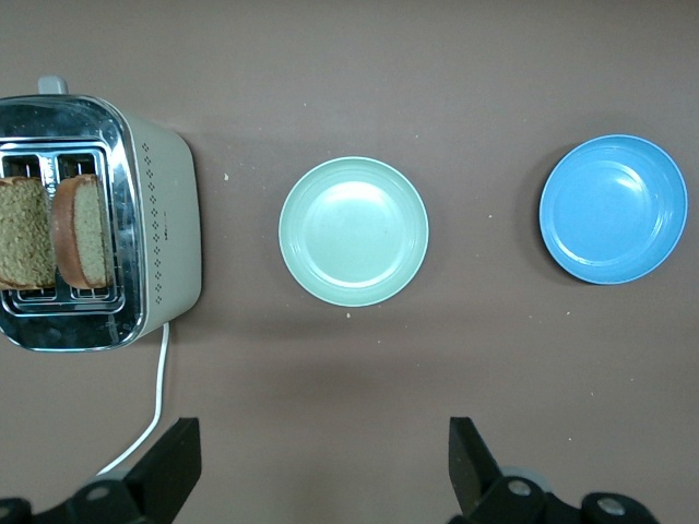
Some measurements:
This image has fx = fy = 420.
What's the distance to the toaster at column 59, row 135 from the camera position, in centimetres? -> ~38.9 centimetres.
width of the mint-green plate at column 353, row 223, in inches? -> ~7.8 inches.
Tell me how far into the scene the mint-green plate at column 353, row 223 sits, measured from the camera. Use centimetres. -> ~57.6 centimetres.
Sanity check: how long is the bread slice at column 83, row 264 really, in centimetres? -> ~9.9 centimetres.
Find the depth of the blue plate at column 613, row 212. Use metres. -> ~0.569 metres.
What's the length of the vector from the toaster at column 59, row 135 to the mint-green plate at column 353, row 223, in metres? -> ~0.337 metres.
